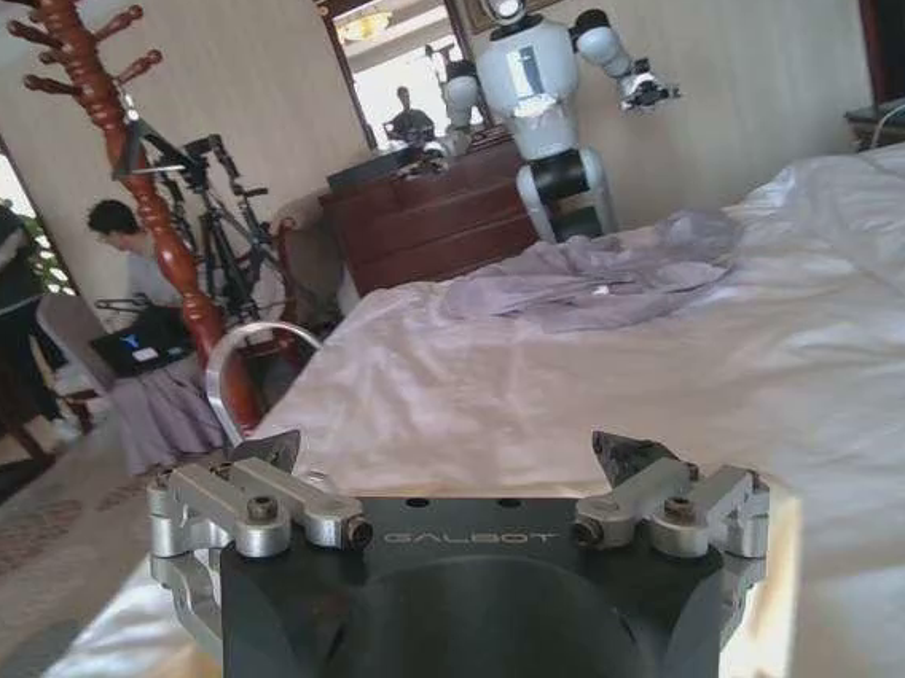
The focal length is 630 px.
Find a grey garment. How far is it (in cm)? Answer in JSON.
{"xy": [614, 280], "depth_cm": 113.2}
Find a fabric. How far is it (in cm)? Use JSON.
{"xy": [168, 422], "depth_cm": 281.9}
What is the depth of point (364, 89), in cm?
349.5
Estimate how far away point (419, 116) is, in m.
3.479
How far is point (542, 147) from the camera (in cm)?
193.5
